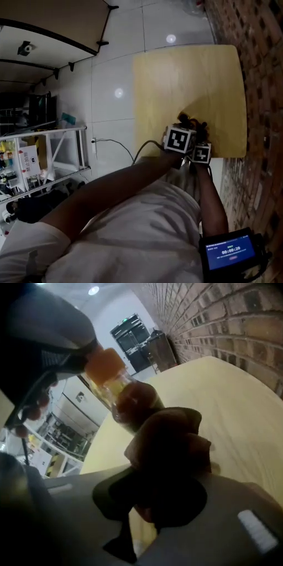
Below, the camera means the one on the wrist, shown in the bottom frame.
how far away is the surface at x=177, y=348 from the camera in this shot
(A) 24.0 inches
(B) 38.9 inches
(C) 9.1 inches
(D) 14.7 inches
B
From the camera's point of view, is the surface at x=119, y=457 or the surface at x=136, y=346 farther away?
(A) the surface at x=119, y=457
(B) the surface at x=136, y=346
B
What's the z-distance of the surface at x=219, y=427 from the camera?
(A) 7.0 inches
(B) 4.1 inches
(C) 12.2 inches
B
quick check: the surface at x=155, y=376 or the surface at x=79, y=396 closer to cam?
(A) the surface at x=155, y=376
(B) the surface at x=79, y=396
A
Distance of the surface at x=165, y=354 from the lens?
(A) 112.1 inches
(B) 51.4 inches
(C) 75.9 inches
B
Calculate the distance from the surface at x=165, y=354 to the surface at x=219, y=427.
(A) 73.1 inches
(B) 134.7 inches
A
